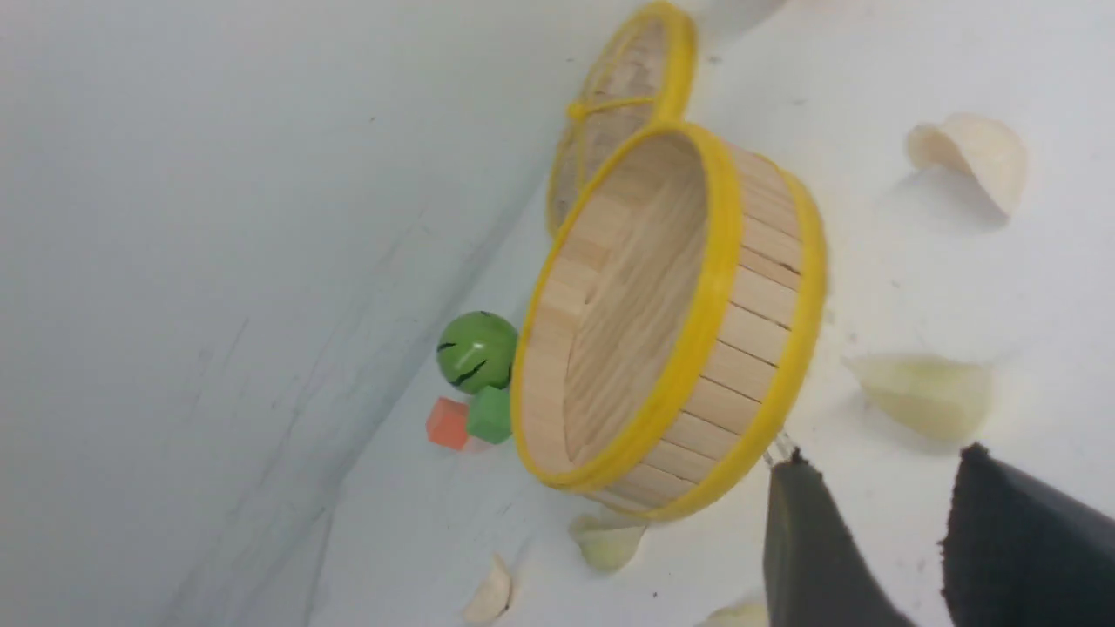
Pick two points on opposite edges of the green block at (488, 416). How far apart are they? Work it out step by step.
Physical span ≈ 4.8 cm
Edges: (488, 387), (488, 441)
Span in the image = 441 − 387 = 54 px
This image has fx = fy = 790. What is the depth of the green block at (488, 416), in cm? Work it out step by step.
Depth = focal length × physical span ÷ span in the image = 790 × 4.8 ÷ 54 = 70.2 cm
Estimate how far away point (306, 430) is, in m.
1.127
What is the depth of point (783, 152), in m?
0.453
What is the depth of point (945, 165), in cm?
33.3
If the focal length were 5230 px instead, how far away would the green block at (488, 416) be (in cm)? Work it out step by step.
Depth = focal length × physical span ÷ span in the image = 5230 × 4.8 ÷ 54 = 464.9 cm
